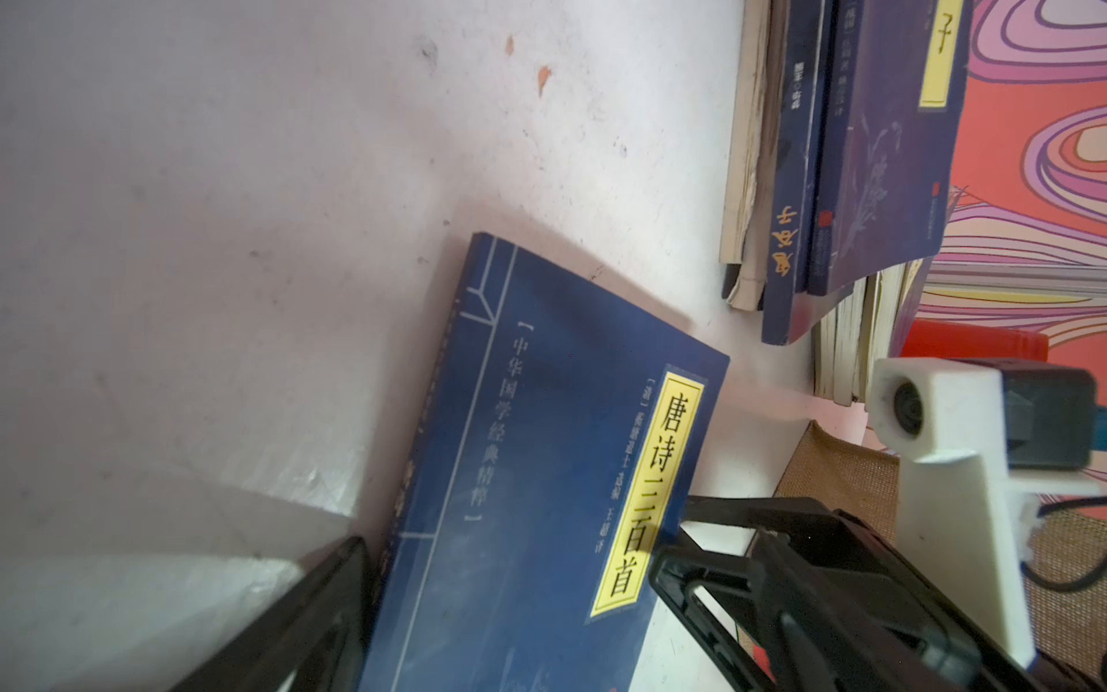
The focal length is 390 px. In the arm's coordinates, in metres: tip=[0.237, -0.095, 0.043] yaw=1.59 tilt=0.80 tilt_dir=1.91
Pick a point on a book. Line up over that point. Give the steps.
Book: pixel (539, 479)
Where the gripper would land: (494, 508)
Gap right in the picture ≈ 0.016 m
Gap up in the picture ≈ 0.003 m
Picture right, in the arm's axes = (cos(yaw), sin(yaw)) = (cos(1.59), sin(1.59)) = (-0.019, 1.000)
Picture up, in the arm's axes = (-sin(yaw), cos(yaw)) = (-1.000, -0.019)
Move = gap right * picture right + gap up * picture up = 0.016 * (-0.019, 1.000) + 0.003 * (-1.000, -0.019) = (-0.003, 0.016) m
Goal = tip + move = (0.237, -0.095) + (-0.003, 0.016) = (0.234, -0.079) m
Distance to move = sqrt((-0.003)^2 + 0.016^2) = 0.016 m
Already lined up (within 0.02 m)? 0.016 < 0.02, so yes
